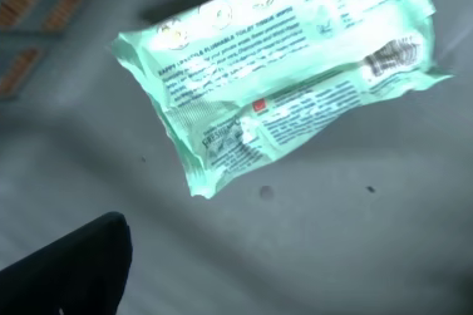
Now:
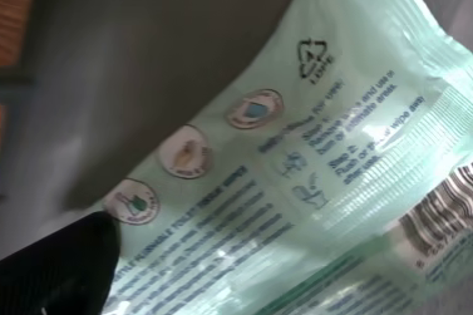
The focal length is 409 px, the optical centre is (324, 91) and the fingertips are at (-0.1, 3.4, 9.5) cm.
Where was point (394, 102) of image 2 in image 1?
out of view
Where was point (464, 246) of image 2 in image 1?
[393, 79]
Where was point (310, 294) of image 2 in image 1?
[307, 86]
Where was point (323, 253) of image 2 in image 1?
[322, 64]
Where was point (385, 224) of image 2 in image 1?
[359, 55]
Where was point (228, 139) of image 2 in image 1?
out of view
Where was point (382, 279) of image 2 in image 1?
[349, 83]
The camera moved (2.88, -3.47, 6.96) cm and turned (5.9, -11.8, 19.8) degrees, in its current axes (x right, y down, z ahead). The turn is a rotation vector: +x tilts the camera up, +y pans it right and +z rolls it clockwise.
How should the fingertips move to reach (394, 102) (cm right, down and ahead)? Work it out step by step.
Match in image 1: out of view, so can't triangulate
Depth ≈ 8.7 cm
Right of the camera = (x − centre x) × depth ÷ focal length = (394 − 324) × 8.7 ÷ 409 = 1.5 cm
Down from the camera = (y − centre y) × depth ÷ focal length = (102 − 91) × 8.7 ÷ 409 = 0.2 cm
From the fingertips = (right, down, depth) − fingertips = (1.5, 0.2, 8.7) − (-0.1, 3.4, 9.5) = (1.6, -3.2, -0.8) cm
Between the fingers? no
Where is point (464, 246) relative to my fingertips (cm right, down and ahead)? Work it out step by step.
Match in image 1: (393, 79)
Lens distortion: small
With the camera's turn undone = (393, 79) rotated by (-5.9, 11.8, -19.8) degrees = (481, 82)
Parallax in y = 82 − 246 = -164 px
Pixels from centre = 82 − 91 = -9 px
Depth = (focal length × move down − pixels from centre × move ahead) ÷ parallax = (409 × (-3.47) − (-9) × 6.96) ÷ (-164) = (-1419.23 − (-62.64)) ÷ (-164) = -1356.59 ÷ (-164) = 8.3 cm
Right of the camera = (x − centre x) × depth ÷ focal length = (464 − 324) × 8.3 ÷ 409 = 2.8 cm
Down from the camera = (y − centre y) × depth ÷ focal length = (246 − 91) × 8.3 ÷ 409 = 3.1 cm
From the fingertips = (right, down, depth) − fingertips = (2.8, 3.1, 8.3) − (-0.1, 3.4, 9.5) = (2.9, -0.3, -1.2) cm
Between the fingers? maybe
